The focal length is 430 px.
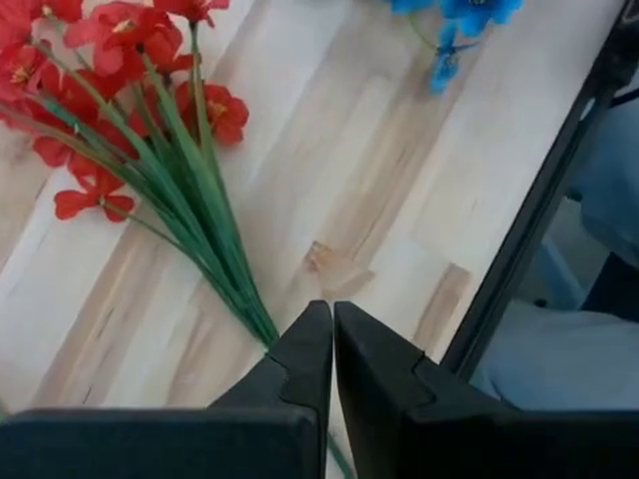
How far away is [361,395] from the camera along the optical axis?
7.9 cm

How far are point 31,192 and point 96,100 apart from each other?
68 mm

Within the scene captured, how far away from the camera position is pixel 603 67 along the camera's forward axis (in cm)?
26.3

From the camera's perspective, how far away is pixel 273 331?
0.749 feet

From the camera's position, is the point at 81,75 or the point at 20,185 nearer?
the point at 81,75

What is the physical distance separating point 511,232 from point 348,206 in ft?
0.32

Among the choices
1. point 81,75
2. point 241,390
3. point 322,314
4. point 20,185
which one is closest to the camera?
point 241,390

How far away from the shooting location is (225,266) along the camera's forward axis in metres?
0.22

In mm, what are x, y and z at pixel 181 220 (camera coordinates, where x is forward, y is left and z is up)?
(209, 68, 10)

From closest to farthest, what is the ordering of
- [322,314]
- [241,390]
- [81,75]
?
[241,390]
[322,314]
[81,75]

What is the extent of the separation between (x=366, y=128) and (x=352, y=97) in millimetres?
18

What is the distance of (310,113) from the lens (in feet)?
0.77

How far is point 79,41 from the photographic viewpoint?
0.17m

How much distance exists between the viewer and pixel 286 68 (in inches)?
9.10

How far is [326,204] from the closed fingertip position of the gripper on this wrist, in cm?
13.2

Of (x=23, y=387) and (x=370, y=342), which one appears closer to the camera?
(x=370, y=342)

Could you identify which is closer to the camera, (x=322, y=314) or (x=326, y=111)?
(x=322, y=314)

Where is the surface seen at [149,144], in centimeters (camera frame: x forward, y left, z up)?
(20.1, 8.1, 4.5)

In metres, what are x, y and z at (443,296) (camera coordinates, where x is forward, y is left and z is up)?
(0.248, -0.070, -0.032)

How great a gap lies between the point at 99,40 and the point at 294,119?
0.327 ft

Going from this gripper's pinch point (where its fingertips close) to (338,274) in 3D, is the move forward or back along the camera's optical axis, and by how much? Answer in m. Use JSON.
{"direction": "forward", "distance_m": 0.127}

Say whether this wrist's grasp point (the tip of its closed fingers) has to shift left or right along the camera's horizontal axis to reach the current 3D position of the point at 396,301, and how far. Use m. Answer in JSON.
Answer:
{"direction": "right", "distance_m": 0.039}

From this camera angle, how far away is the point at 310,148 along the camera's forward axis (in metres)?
0.23

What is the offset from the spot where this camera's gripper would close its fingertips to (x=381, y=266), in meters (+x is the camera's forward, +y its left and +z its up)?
(0.132, -0.030, 0.005)

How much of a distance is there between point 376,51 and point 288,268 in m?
0.13

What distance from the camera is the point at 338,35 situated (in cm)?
23.6

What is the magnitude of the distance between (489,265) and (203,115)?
17.7 centimetres
